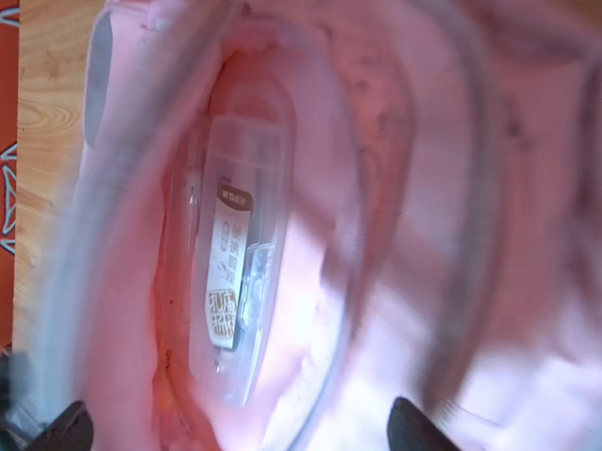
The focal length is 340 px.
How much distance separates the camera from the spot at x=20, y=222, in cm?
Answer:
47.4 cm or so.
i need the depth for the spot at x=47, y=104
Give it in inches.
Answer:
16.5 in.
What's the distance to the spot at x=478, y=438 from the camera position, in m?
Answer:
0.152 m from the camera.
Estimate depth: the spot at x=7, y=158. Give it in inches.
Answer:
19.5 in from the camera.
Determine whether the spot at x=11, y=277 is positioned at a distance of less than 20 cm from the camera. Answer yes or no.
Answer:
no
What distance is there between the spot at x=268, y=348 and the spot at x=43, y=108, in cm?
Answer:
Looks like 47.6 cm.
